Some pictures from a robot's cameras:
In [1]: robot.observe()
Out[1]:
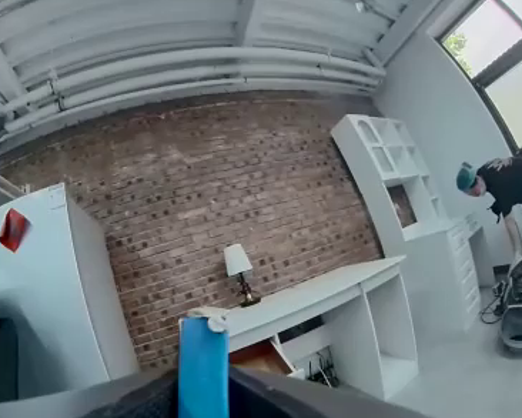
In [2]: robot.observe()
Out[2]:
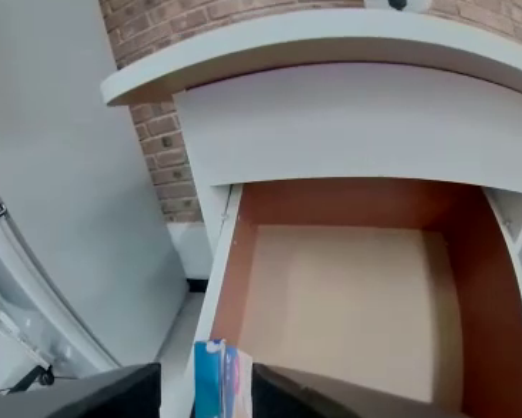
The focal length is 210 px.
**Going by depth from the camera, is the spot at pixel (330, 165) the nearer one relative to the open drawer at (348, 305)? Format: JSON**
{"result": true}

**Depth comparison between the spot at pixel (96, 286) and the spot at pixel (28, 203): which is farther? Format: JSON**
{"result": "spot at pixel (96, 286)"}

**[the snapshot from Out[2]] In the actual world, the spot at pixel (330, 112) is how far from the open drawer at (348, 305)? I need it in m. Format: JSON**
{"result_m": 0.20}

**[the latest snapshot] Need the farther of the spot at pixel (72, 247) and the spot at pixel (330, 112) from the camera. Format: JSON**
{"result": "spot at pixel (72, 247)"}

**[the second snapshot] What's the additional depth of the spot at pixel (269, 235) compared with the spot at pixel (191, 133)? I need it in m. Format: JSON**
{"result_m": 0.14}

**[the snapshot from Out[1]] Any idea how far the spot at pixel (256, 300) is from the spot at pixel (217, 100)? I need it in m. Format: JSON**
{"result_m": 1.69}

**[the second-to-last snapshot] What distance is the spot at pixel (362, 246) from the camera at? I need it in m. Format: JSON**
{"result_m": 1.84}

